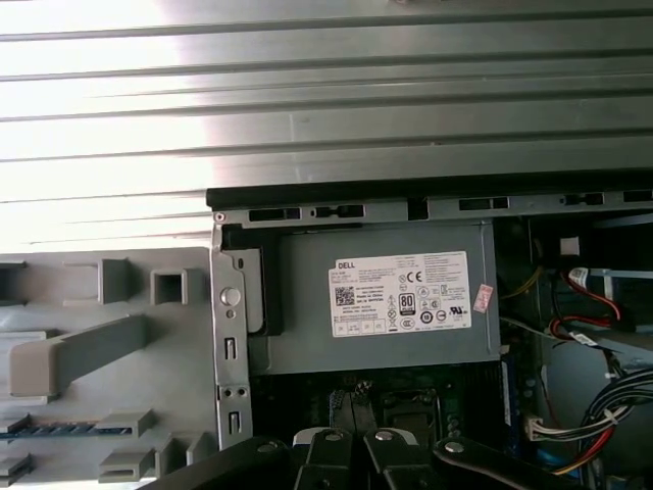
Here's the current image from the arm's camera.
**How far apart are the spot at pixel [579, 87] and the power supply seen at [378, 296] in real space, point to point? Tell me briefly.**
About 330mm, straight-line.

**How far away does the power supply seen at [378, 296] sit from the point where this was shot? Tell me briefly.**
Looks like 223mm.

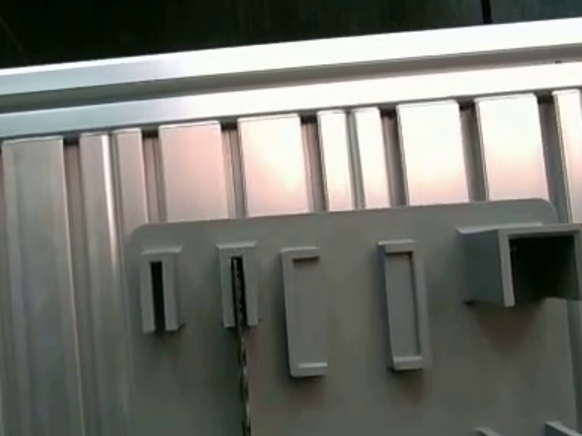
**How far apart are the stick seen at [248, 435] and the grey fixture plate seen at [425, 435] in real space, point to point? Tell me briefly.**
About 84mm, straight-line.

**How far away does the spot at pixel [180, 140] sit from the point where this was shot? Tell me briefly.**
Looks like 291mm.

